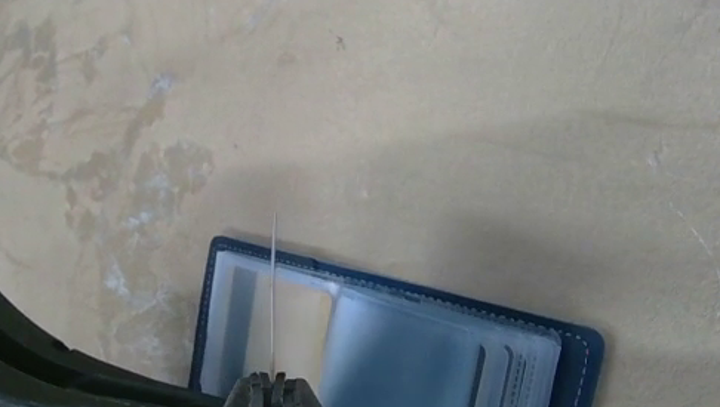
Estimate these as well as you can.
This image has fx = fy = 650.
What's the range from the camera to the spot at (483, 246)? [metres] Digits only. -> 0.207
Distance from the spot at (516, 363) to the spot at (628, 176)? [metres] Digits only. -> 0.060
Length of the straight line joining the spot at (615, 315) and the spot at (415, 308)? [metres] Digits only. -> 0.055
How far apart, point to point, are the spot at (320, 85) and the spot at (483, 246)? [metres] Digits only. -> 0.096
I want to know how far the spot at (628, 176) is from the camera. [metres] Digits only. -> 0.186
